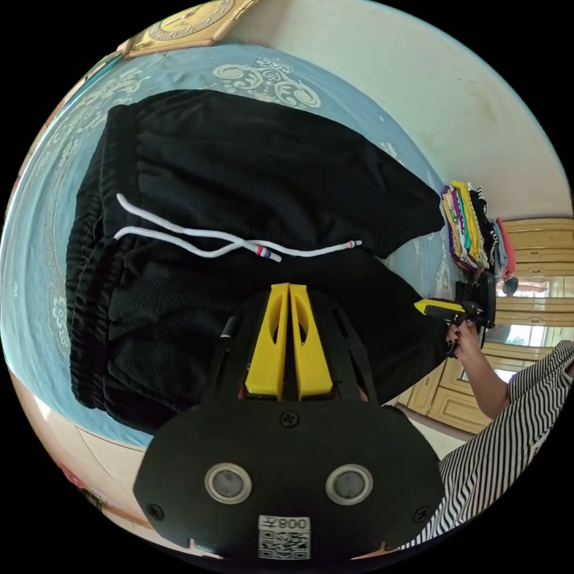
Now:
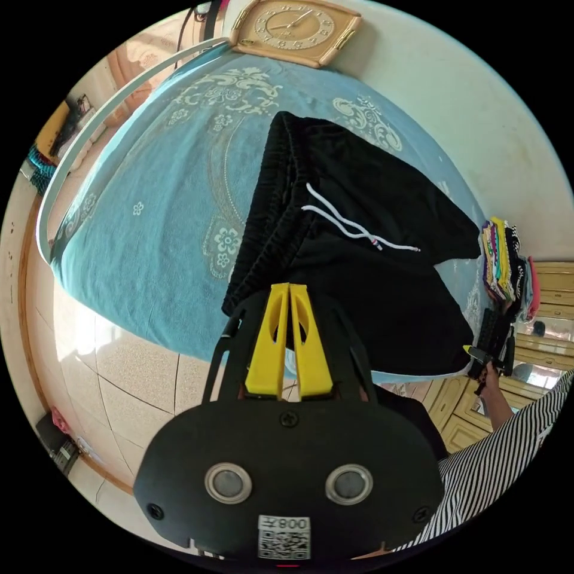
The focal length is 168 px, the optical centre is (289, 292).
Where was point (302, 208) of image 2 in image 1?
[116, 236]
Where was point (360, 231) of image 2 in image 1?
[227, 241]
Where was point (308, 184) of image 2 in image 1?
[119, 195]
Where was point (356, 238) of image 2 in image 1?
[218, 256]
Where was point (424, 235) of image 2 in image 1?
[365, 216]
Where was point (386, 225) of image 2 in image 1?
[282, 215]
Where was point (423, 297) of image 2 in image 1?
[373, 314]
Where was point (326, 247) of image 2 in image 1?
[143, 301]
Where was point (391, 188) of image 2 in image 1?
[295, 153]
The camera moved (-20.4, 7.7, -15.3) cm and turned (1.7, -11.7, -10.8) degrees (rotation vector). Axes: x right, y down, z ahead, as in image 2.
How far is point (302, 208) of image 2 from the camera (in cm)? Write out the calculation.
Match in image 1: (116, 236)
Lens distortion: too large to triangulate
Depth by eye ≈ 33.0 cm
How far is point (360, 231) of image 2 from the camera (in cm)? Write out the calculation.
Match in image 1: (227, 241)
Lens distortion: too large to triangulate
Depth by eye ≈ 37.6 cm
